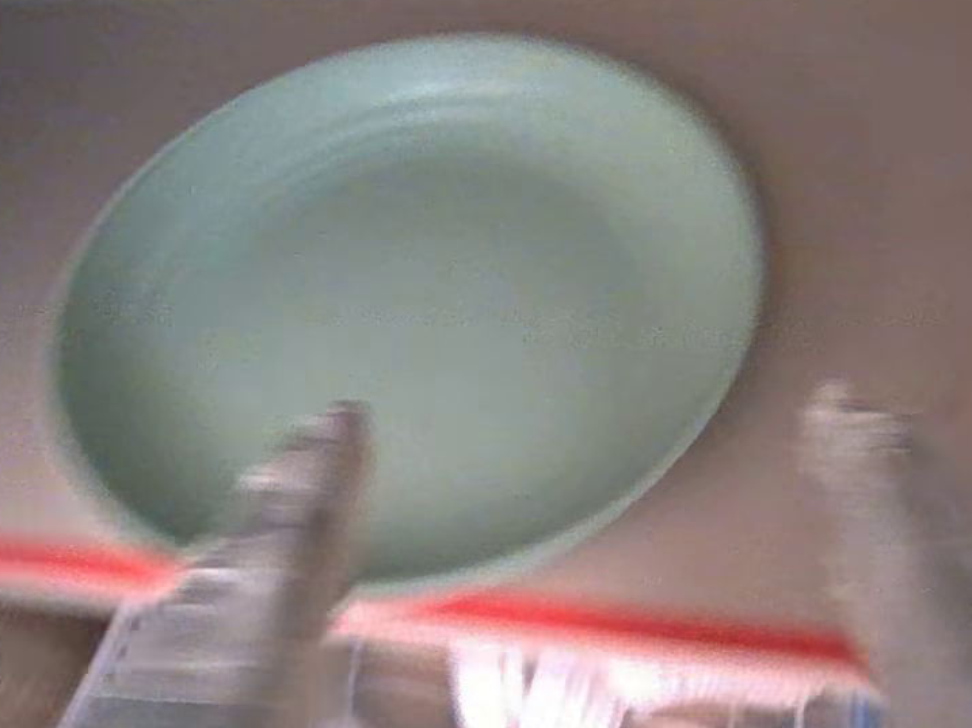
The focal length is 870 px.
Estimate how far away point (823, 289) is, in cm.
26.0
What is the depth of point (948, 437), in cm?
23.0
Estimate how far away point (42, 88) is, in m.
0.369
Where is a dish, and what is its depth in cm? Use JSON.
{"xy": [414, 292], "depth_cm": 28.5}
